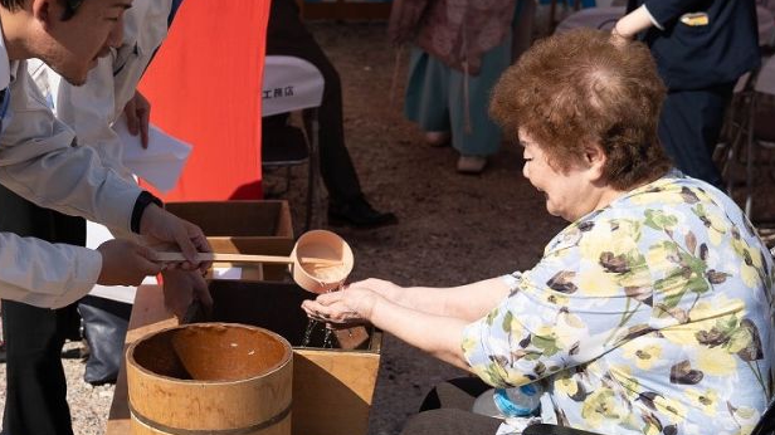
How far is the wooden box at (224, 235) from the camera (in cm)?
335.2
